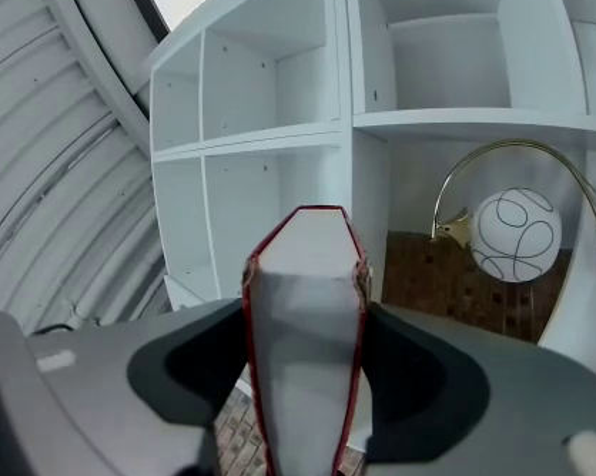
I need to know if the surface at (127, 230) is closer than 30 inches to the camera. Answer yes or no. no
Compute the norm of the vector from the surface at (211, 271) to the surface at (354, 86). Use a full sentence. A string stretched from the surface at (211, 271) to the surface at (354, 86) would measure 28.5 inches.
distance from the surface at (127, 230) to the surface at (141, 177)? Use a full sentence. From the surface at (127, 230) to the surface at (141, 177) it is 16.0 inches.
